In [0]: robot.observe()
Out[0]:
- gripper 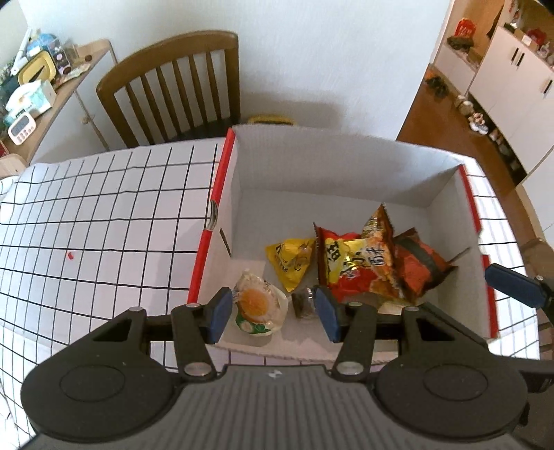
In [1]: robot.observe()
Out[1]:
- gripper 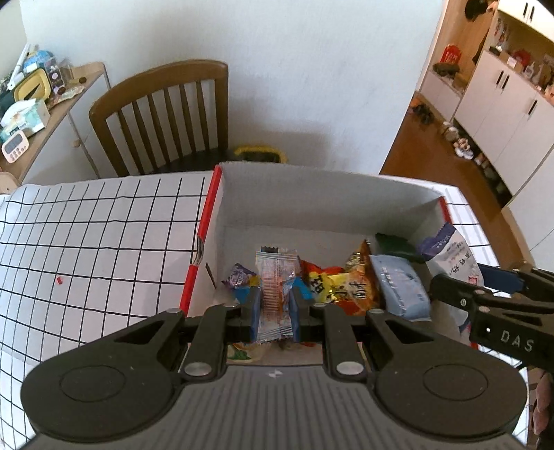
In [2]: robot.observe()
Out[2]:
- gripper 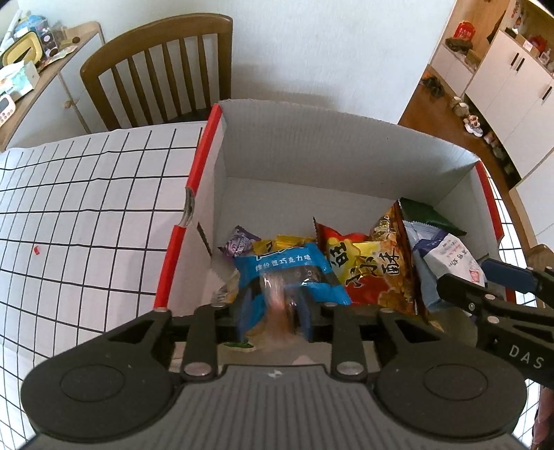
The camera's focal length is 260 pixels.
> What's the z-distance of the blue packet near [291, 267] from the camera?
19.3 centimeters from the camera.
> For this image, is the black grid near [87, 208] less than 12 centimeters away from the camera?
Nope
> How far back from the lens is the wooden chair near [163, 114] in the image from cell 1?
It's about 75.4 centimeters away.
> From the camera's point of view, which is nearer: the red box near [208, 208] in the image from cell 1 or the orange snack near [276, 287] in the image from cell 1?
It looks like the orange snack is nearer.
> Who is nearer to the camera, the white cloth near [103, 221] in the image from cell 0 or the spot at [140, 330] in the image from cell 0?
The spot at [140, 330] in the image from cell 0 is closer.
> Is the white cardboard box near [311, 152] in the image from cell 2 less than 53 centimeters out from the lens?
Yep
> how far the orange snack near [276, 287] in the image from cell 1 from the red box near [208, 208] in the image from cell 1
It's about 12.3 centimeters.
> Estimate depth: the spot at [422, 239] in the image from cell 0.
Approximately 32.2 centimeters.
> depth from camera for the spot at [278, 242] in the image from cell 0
31.7 centimeters.
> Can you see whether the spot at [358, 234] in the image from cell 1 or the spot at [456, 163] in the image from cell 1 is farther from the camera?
The spot at [456, 163] in the image from cell 1, it's more distant.
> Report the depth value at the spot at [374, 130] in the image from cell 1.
Around 112.5 centimeters.
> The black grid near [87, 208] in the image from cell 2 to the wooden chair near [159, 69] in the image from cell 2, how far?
Just about 60.4 centimeters.
